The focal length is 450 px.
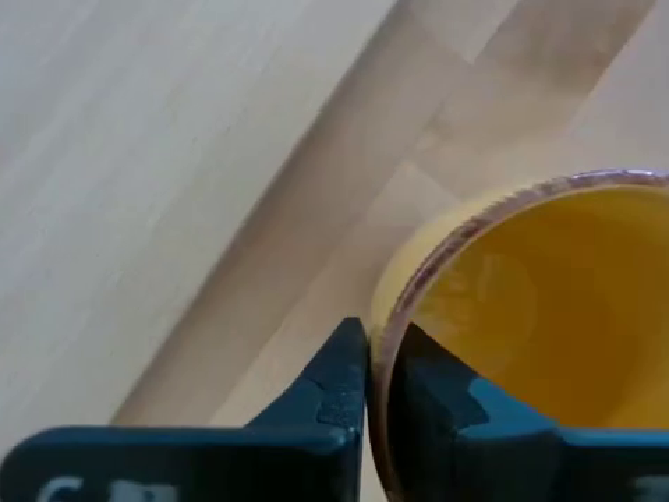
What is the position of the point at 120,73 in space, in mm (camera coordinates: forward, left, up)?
(132, 63, 52)

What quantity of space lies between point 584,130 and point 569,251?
91 millimetres

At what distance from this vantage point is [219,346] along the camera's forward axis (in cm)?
17.9

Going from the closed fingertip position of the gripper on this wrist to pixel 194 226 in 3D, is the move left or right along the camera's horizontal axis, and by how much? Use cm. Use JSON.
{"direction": "left", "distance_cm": 5.2}

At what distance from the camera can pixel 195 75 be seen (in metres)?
0.14

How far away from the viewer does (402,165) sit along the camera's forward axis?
18.6 centimetres

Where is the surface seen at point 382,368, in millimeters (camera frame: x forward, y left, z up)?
(85, -9, -22)

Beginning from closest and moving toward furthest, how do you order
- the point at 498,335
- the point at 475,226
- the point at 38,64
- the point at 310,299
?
the point at 475,226 → the point at 38,64 → the point at 498,335 → the point at 310,299

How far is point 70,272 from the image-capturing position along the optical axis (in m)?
0.13

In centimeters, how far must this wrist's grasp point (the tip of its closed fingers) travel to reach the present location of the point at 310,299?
7.6

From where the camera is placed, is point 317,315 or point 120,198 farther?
point 317,315

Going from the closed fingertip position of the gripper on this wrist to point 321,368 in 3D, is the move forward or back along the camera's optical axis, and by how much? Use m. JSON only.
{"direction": "back", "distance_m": 0.032}

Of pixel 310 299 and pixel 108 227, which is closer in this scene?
pixel 108 227

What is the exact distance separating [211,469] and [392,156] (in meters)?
0.16

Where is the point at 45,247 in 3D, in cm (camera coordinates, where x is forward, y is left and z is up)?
(13.1, 8.5, 0.1)

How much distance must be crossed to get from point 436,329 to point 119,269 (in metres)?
0.10

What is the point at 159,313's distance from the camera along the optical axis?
136mm

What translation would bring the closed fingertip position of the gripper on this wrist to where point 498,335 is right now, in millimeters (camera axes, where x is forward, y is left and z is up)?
(45, -47, -9)

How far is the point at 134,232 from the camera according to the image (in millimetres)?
134

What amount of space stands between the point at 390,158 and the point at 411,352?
11.7 cm

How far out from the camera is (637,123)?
0.20 metres

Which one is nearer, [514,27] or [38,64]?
[38,64]

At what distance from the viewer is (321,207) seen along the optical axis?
0.600 ft

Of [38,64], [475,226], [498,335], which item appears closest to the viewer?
[475,226]

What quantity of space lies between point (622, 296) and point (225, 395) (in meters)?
0.14

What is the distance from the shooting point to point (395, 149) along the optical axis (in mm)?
186
